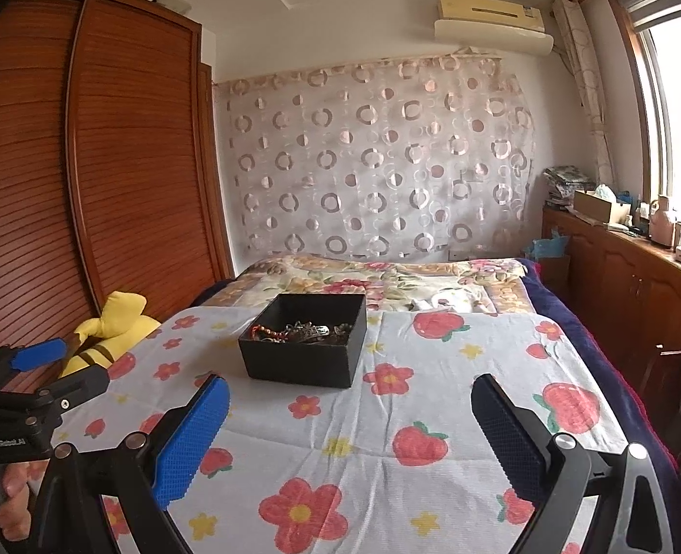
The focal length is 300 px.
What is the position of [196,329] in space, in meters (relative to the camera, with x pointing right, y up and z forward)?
(-0.251, -0.088, 0.473)

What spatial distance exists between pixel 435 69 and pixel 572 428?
2227 millimetres

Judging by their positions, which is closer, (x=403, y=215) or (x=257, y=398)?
(x=257, y=398)

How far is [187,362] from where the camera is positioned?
0.381 metres

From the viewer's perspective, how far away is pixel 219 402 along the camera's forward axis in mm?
92

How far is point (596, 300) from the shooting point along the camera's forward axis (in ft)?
3.868

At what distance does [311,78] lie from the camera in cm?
185.4

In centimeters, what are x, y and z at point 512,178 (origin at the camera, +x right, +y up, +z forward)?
(120.9, 72.0, 179.3)

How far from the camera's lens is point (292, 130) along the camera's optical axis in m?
2.021

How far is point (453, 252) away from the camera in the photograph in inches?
83.19

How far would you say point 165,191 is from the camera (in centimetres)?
105.3

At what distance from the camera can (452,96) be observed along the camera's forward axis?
170.9 cm

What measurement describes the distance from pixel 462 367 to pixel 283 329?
0.251 m

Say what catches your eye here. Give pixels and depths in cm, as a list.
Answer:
- strawberry-and-flower blanket (375, 428): 25.3 cm
- slatted wooden wardrobe (124, 161): 80.6 cm

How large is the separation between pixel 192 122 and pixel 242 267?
58.44 inches

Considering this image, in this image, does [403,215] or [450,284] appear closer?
[450,284]

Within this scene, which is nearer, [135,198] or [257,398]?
[257,398]

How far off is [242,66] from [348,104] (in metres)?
0.975
